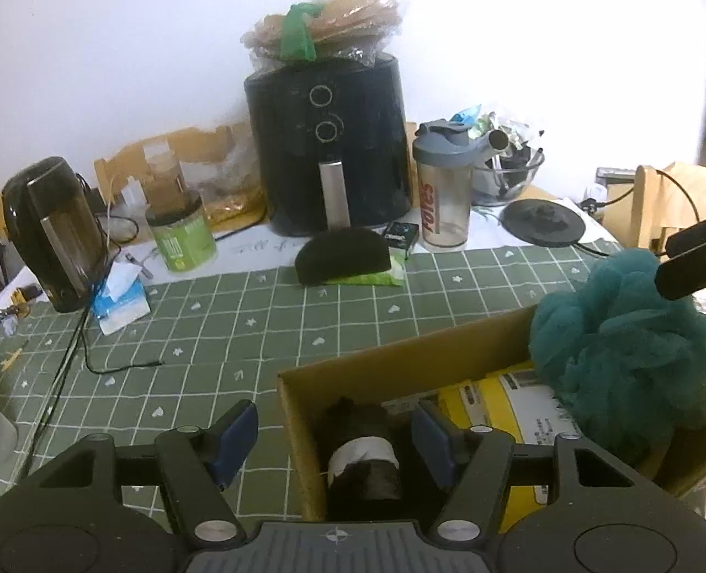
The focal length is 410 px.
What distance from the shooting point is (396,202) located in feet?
2.122

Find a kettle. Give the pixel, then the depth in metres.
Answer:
(53, 235), 0.527 metres

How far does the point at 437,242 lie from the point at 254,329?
0.288 metres

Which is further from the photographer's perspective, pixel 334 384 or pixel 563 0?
pixel 563 0

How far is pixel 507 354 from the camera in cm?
26.8

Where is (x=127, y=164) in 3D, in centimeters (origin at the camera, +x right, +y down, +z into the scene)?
(-56.3, -31.7, 89.2)

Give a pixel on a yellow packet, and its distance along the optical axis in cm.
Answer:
(505,406), 20.9 cm

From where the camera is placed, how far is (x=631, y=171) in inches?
35.69

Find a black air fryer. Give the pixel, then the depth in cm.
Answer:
(329, 141), 55.0 cm

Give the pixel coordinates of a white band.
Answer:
(365, 455)

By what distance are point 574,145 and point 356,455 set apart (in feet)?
3.247

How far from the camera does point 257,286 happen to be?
1.909ft

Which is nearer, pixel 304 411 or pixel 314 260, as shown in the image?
pixel 304 411

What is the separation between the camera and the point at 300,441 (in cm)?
21.4

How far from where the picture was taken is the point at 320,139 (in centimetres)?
54.9

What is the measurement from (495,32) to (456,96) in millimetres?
184

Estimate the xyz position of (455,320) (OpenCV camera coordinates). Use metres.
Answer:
(0.125, 0.040, 0.487)

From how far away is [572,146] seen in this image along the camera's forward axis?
0.891 m

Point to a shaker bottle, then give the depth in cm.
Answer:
[442,191], 53.2 cm

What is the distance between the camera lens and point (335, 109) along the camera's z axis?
1.745 feet

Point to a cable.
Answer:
(80, 334)

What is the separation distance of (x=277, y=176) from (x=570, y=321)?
502mm
